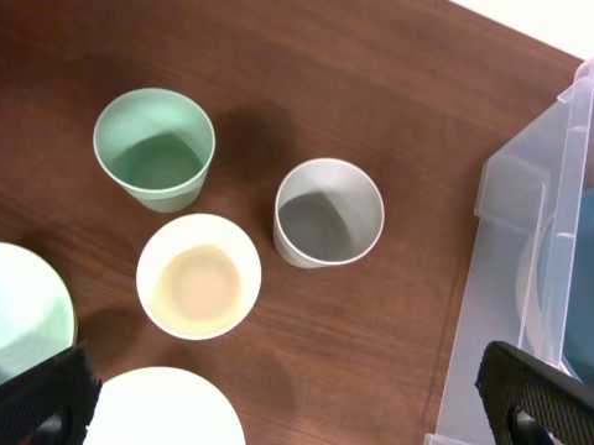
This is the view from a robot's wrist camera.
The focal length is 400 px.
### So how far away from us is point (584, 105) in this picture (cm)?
28.2 cm

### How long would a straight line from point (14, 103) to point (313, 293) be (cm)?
30.6 cm

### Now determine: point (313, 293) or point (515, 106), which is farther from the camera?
point (515, 106)

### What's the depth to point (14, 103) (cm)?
34.0 cm

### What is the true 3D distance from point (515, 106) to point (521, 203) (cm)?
17.6 cm

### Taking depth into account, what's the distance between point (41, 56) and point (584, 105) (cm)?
44.4 cm

